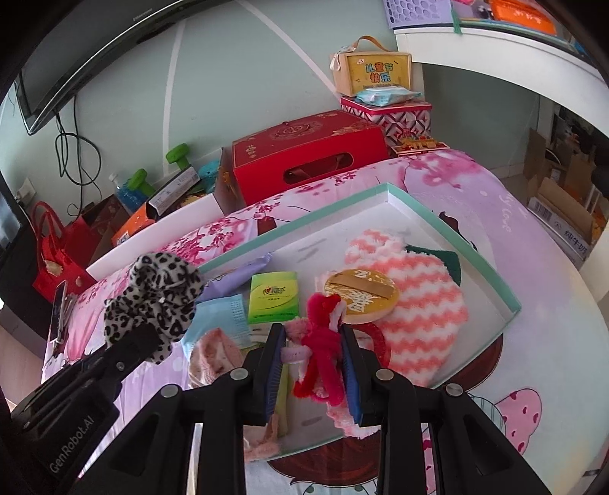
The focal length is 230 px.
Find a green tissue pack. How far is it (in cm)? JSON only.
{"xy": [272, 295], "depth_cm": 22.0}
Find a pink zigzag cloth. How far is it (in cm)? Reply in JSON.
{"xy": [426, 304], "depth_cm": 16.0}
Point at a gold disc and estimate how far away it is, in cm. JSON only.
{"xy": [362, 293], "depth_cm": 15.3}
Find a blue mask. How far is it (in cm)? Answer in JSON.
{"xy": [225, 316], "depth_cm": 20.9}
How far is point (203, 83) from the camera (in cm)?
44.9
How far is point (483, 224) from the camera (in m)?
0.24
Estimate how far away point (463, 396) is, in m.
0.06
